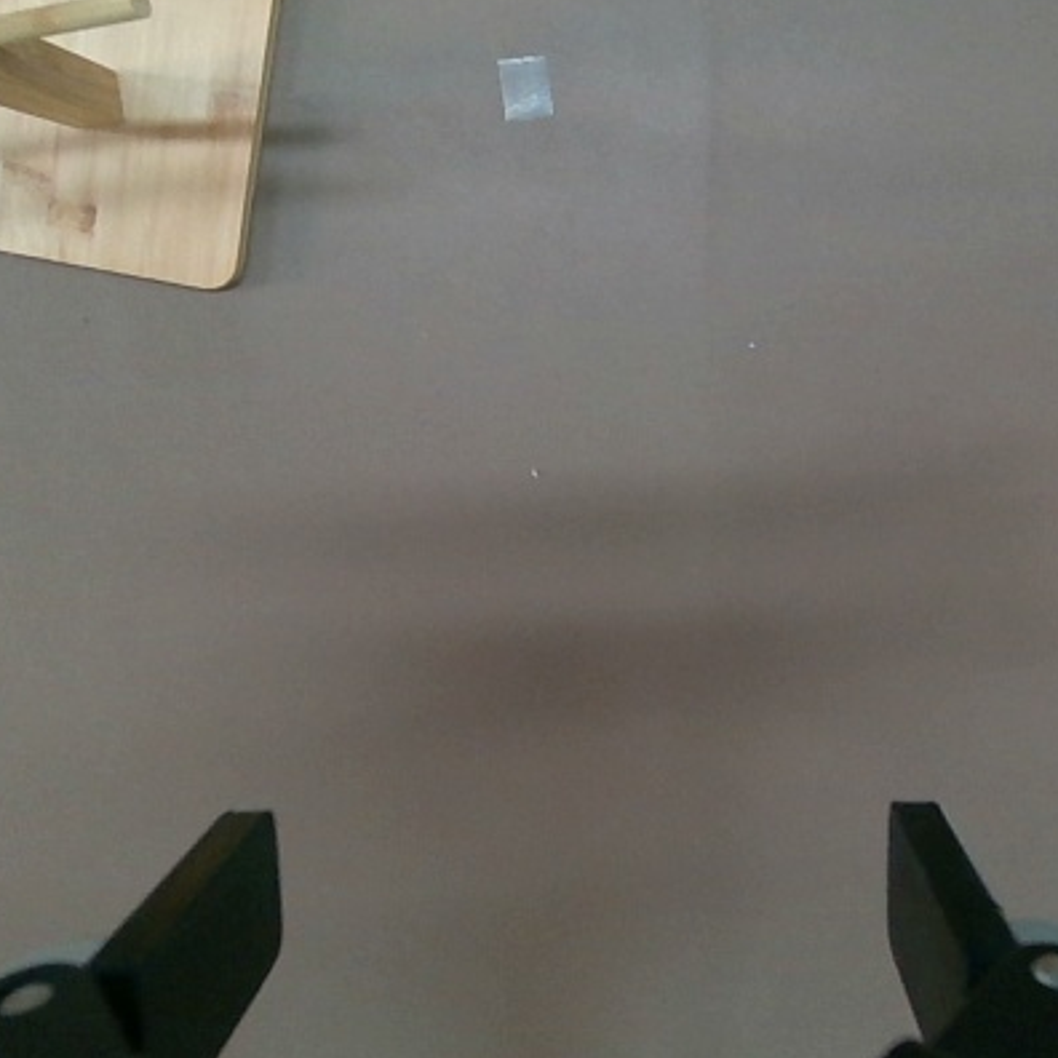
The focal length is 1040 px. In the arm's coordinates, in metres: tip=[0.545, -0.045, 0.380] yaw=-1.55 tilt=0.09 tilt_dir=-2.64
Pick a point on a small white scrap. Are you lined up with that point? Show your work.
Small white scrap: pixel (524, 78)
Where the gripper would land: (606, 439)
Gap right in the picture ≈ -0.036 m
Gap up in the picture ≈ 0.183 m
Picture right, in the arm's axes = (cos(yaw), sin(yaw)) = (cos(-1.55), sin(-1.55)) = (0.021, -1.000)
Picture up, in the arm's axes = (-sin(yaw), cos(yaw)) = (1.000, 0.021)
Move = gap right * picture right + gap up * picture up = -0.036 * (0.021, -1.000) + 0.183 * (1.000, 0.021) = (0.182, 0.040) m
Target = tip + move = (0.545, -0.045) + (0.182, 0.040) = (0.727, -0.005) m
Length of the move = sqrt(0.182^2 + 0.040^2) = 0.186 m
Lined up (within 0.02 m)? 0.186 >= 0.02, so no
